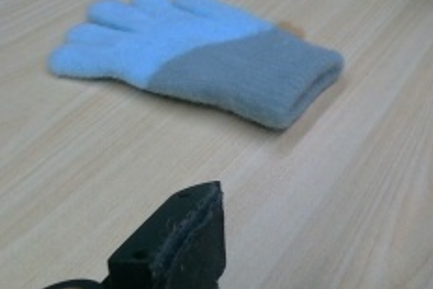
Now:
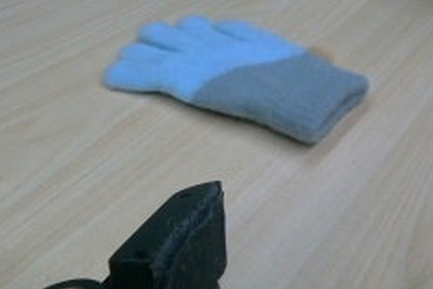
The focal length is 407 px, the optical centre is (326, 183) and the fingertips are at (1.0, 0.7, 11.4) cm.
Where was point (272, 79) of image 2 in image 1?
[236, 58]
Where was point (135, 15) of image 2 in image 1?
out of view
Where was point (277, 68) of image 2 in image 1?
[242, 46]
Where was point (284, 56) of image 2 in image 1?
[250, 33]
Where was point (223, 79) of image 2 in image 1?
[181, 61]
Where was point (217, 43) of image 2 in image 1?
[175, 21]
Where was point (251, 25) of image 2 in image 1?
out of view
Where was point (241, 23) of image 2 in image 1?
out of view
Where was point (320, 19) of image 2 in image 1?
out of view
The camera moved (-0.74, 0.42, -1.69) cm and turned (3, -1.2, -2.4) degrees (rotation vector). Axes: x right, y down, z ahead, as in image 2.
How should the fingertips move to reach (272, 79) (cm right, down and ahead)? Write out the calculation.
In image 1: (236, 58)
Lens distortion: small
With the camera's turn undone = (236, 58) rotated by (-3, 1.2, 2.4) degrees = (251, 78)
Disparity in x = 251 - 272 = -21 px
Pixels from centre = 251 - 326 = -75 px
Depth = (focal length * move right - pixels from centre * move ahead) / disparity = (407 * (-0.74) - (-75) * (-1.69)) / (-21) = (-301.18 - 126.75) / (-21) = -427.93 / (-21) = 20.4 cm
Right of the camera = (x - centre x) * depth / focal length = (272 - 326) * 20.4 / 407 = -2.7 cm
Down from the camera = (y - centre y) * depth / focal length = (79 - 183) * 20.4 / 407 = -5.2 cm
Offset = (right, down, depth) - fingertips = (-2.7, -5.2, 20.4) - (1.0, 0.7, 11.4) = (-3.7, -5.9, 9.0) cm
Would the fingertips close on that exact spot? no
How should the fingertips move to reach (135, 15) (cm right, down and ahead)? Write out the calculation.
In image 1: out of view, so can't triangulate
Estimated depth: about 26.0 cm
Right of the camera: about -12.4 cm
Down from the camera: about -10.8 cm
Offset = (right, down, depth) - fingertips = (-12.4, -10.8, 26.0) - (1.0, 0.7, 11.4) = (-13.4, -11.5, 14.6) cm
Would the fingertips close on that exact spot? no
